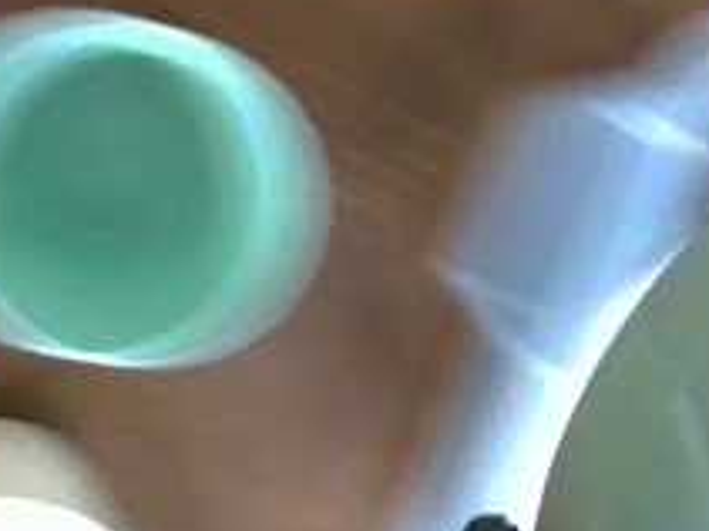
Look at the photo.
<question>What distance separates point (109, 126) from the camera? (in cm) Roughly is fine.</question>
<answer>In camera coordinates, point (109, 126) has a depth of 32 centimeters.</answer>
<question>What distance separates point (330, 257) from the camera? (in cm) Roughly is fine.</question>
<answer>In camera coordinates, point (330, 257) has a depth of 35 centimeters.</answer>
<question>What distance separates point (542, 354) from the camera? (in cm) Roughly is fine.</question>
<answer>In camera coordinates, point (542, 354) has a depth of 37 centimeters.</answer>
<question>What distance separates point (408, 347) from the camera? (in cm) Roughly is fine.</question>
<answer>In camera coordinates, point (408, 347) has a depth of 36 centimeters.</answer>
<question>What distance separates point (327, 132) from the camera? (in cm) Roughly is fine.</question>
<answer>In camera coordinates, point (327, 132) has a depth of 34 centimeters.</answer>
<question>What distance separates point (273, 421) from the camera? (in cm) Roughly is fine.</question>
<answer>In camera coordinates, point (273, 421) has a depth of 36 centimeters.</answer>
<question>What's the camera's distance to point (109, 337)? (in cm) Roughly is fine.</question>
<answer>Point (109, 337) sits 26 centimeters from the camera.</answer>
